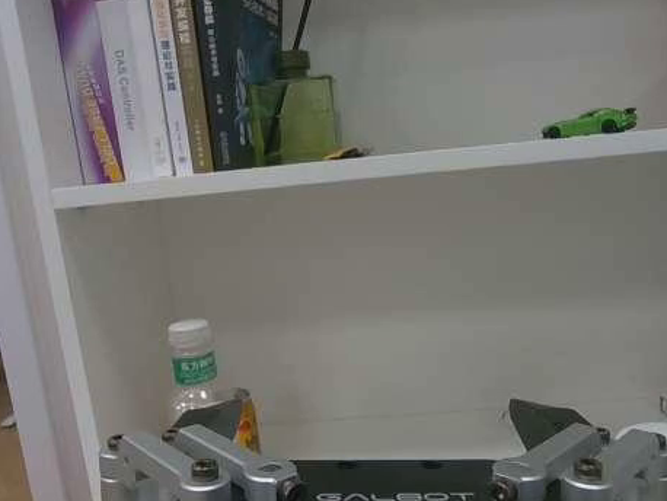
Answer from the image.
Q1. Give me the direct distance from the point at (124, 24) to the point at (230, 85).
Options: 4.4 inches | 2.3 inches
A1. 4.4 inches

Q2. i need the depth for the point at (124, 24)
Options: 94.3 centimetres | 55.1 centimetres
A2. 55.1 centimetres

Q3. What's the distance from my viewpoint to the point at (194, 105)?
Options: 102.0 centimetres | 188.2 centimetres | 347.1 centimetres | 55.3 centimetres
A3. 55.3 centimetres

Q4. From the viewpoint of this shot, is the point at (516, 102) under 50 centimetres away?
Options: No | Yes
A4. No

